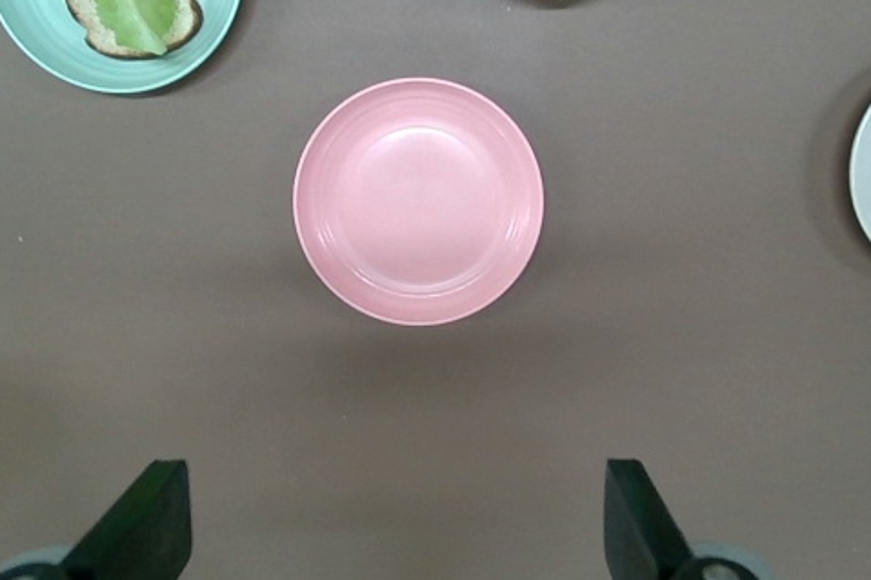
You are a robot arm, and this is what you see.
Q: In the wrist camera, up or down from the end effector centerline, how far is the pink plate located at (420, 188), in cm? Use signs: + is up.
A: +4.3
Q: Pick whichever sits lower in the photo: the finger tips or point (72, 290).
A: The finger tips
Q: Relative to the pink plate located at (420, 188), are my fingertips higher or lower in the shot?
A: Lower
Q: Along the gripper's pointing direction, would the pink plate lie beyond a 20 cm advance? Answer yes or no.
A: Yes
